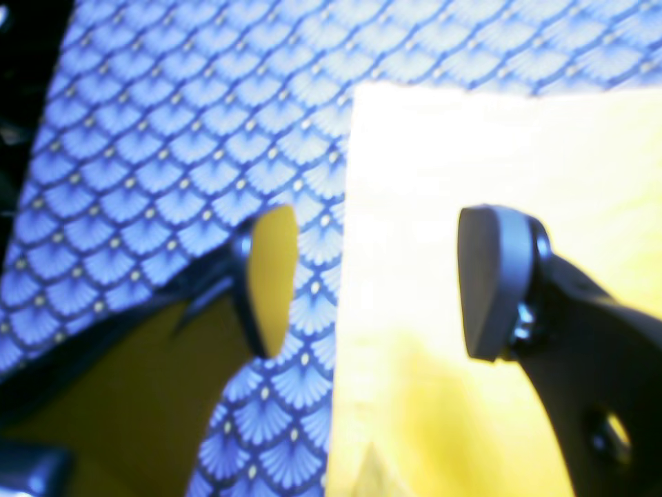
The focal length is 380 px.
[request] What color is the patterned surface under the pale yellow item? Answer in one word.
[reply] Blue
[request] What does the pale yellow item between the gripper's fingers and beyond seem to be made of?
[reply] It looks like it is made of thin fabric, though it could be paper.
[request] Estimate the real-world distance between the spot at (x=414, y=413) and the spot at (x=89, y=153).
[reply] 10.5 inches
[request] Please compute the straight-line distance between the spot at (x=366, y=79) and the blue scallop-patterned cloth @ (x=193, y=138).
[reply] 4.6 inches
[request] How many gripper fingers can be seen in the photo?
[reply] There are two gripper fingers in view.
